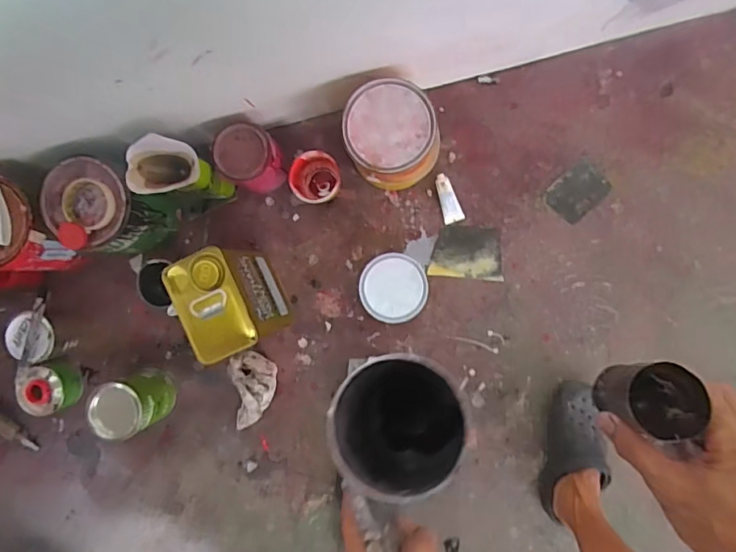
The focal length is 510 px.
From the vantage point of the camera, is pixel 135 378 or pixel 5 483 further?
pixel 5 483

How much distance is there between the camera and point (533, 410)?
0.988m

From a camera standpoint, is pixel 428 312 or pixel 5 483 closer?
pixel 428 312

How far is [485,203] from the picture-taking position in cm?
100.2

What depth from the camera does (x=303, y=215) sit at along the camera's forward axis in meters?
1.050

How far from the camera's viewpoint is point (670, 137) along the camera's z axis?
0.987 meters

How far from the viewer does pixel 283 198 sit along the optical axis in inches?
41.29

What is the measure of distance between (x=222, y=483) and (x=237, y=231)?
536 mm

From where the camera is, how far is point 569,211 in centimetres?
99.9

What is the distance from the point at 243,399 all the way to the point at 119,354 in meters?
0.306

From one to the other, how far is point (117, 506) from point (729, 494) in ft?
3.757

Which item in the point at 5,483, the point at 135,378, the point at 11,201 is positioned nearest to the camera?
the point at 11,201

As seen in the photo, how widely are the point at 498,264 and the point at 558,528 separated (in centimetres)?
51.9

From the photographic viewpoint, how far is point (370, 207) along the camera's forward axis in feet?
3.391

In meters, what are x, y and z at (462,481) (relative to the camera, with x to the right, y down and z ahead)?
(0.189, 0.414, 1.021)

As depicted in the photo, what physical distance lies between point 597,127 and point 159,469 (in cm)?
114.0

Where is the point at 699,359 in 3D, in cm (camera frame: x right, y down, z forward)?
(63.4, 16.0, 97.1)

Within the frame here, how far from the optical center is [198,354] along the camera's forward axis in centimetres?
79.2

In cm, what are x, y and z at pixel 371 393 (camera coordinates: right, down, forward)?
(0.3, 9.0, 38.8)

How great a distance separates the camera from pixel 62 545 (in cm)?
111.8

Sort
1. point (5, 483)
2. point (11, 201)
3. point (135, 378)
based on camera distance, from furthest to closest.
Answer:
point (5, 483) > point (135, 378) > point (11, 201)

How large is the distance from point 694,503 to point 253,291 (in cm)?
67.4

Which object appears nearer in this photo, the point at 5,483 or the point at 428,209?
the point at 428,209
